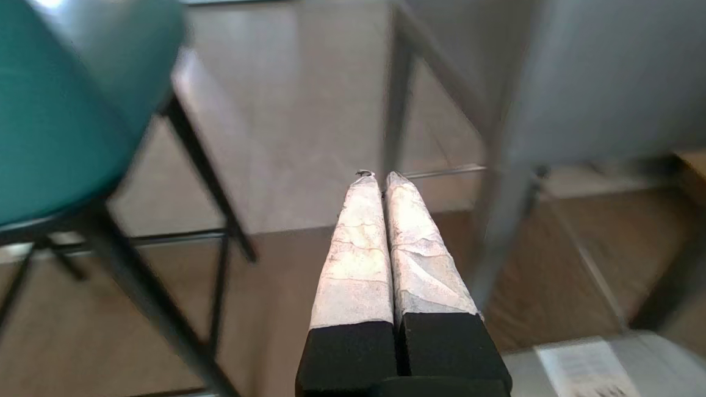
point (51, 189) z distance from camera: 29.1 centimetres.
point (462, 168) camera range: 119.6 centimetres.
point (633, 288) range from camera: 89.9 centimetres.
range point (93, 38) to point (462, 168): 100.5 centimetres.
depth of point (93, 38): 38.2 centimetres.
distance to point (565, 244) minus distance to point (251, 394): 25.6 centimetres.
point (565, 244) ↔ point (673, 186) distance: 42.2 centimetres.
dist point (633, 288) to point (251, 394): 86.8 centimetres.
